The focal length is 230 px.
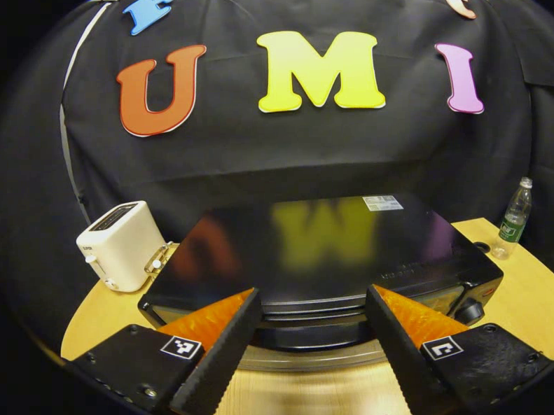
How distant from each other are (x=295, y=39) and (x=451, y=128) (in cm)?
51.3

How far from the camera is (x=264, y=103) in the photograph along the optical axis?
48.7cm

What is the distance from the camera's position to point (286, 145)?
519mm

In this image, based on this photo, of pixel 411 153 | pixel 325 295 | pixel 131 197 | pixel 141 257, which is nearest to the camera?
pixel 325 295

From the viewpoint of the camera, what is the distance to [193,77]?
46.5 cm

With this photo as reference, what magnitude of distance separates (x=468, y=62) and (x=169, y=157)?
94.3cm

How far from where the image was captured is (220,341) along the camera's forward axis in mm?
84

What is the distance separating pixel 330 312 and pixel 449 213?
0.680 meters

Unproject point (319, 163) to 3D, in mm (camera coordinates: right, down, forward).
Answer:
(102, -122, 527)

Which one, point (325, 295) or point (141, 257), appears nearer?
point (325, 295)

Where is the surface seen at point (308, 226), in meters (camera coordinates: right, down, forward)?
(0.032, 0.022, 0.226)

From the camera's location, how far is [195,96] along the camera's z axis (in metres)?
0.484

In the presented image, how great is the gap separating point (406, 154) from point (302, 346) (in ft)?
1.834

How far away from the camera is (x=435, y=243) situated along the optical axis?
16.4cm

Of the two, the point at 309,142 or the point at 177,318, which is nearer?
the point at 177,318

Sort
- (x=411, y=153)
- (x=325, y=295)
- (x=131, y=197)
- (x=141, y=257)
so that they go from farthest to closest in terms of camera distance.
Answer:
1. (x=131, y=197)
2. (x=411, y=153)
3. (x=141, y=257)
4. (x=325, y=295)

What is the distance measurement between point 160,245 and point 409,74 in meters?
0.817

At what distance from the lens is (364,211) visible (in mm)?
241

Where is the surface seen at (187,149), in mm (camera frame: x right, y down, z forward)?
(-239, -167, 534)

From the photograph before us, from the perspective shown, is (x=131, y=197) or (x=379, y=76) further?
(x=131, y=197)

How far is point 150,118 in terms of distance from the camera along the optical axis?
1.655 ft

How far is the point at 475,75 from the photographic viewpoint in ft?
1.164

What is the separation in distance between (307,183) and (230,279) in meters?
0.419
